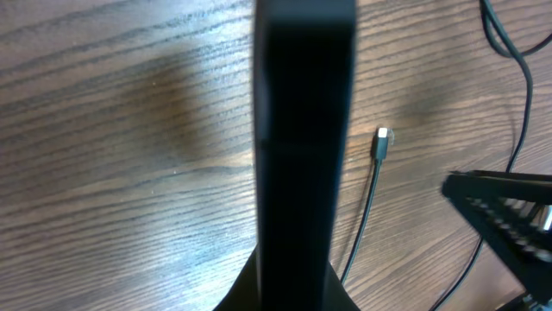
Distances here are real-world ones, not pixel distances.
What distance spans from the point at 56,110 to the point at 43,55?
0.03 metres

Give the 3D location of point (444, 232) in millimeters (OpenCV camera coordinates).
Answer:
(204, 93, 338)

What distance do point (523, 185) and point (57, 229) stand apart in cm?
28.1

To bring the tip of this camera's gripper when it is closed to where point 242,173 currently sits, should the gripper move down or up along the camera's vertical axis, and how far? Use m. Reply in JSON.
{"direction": "up", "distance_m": 0.021}

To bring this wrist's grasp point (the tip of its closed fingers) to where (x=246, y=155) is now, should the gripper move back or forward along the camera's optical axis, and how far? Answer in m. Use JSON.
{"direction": "forward", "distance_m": 0.111}

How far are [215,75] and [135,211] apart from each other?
0.10m

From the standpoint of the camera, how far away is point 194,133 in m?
0.19

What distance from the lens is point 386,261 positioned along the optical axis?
0.31m

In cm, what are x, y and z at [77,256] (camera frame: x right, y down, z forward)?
(-12.8, 6.4, 17.8)

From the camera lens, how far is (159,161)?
0.601 feet

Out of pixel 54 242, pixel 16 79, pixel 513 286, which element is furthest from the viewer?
pixel 513 286

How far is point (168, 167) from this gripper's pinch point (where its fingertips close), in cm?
11.9

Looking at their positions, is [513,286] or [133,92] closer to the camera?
[133,92]

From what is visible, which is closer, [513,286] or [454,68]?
[454,68]

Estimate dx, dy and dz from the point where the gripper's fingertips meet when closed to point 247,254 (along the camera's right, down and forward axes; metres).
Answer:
(-0.024, 0.047, 0.136)

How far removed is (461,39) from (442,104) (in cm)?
6.2

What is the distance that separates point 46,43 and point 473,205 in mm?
270

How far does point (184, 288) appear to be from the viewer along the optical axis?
0.22 m

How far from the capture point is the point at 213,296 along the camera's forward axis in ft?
0.75

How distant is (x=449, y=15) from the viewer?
0.817 feet

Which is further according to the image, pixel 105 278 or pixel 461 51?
pixel 461 51

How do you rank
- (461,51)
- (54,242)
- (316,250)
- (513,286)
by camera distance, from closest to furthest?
(316,250) → (54,242) → (461,51) → (513,286)

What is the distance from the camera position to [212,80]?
18.3cm

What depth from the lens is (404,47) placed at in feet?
0.78

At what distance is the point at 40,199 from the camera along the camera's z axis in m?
0.16

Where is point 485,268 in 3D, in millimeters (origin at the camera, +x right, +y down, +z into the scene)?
(305, 164, 406)

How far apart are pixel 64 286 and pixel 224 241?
10.6 cm
